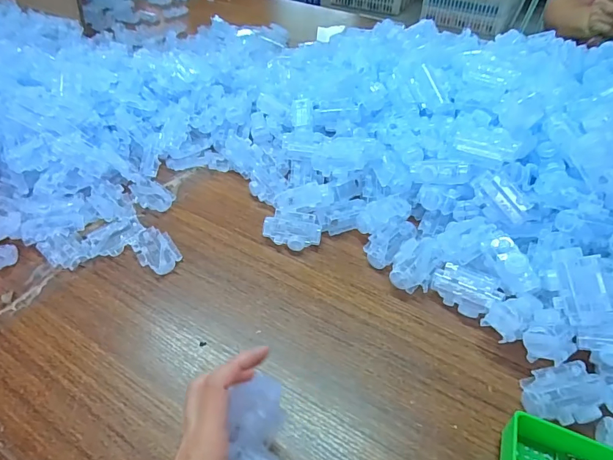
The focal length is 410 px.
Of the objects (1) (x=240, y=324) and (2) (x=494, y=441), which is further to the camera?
(1) (x=240, y=324)

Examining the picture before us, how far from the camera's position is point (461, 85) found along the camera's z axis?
0.570m

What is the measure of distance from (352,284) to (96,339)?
0.888 feet

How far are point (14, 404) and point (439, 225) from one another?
18.22 inches

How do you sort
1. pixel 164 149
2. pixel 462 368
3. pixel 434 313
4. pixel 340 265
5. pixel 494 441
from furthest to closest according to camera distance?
pixel 164 149
pixel 340 265
pixel 434 313
pixel 462 368
pixel 494 441

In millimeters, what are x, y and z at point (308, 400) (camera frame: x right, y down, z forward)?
(1, 151, 365)

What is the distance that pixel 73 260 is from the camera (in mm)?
458

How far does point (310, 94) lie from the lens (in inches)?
24.89

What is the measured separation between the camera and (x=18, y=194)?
0.510 metres

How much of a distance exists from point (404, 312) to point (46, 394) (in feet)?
1.140

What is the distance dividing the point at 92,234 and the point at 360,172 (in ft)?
1.138

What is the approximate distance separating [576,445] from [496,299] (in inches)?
5.03

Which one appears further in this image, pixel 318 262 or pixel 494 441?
pixel 318 262

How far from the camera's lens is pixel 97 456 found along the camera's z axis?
0.322 metres

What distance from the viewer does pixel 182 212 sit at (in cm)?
53.7

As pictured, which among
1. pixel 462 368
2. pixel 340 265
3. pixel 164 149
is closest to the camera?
pixel 462 368

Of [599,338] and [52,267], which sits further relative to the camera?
[52,267]

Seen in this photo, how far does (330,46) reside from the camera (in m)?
0.700

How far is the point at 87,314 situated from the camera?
417mm

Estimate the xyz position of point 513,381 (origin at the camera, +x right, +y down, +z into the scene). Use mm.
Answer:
(188, 138, 383)

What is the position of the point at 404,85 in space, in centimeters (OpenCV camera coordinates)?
(13.7, -20.2, 58.4)

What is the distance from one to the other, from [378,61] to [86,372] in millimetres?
583

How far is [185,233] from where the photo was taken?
1.653ft
